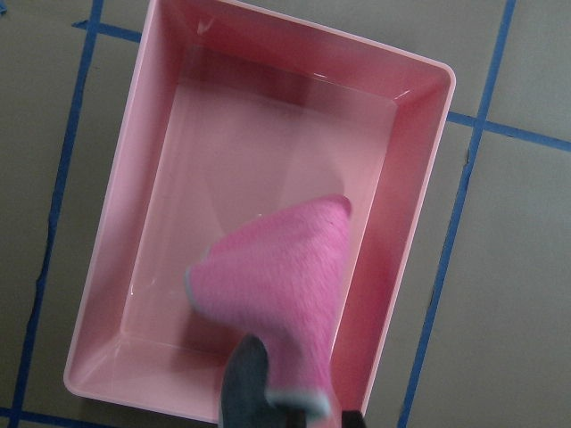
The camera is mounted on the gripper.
> I want to know how far the pink cloth @ column 285, row 277 is from pixel column 82, row 144. No need to be exact.
As the crow flies, the pink cloth @ column 285, row 277 to pixel column 82, row 144 is 0.27 m.
> distance from camera to the pink cloth @ column 285, row 277? No need to be exact.
Seen from the camera, the pink cloth @ column 285, row 277 lies at a depth of 0.26 m.
> How far is pixel column 163, row 399 from pixel column 323, row 17? No need to be exact.
Measured point to point, pixel column 163, row 399 and pixel column 323, row 17 are 0.39 m apart.
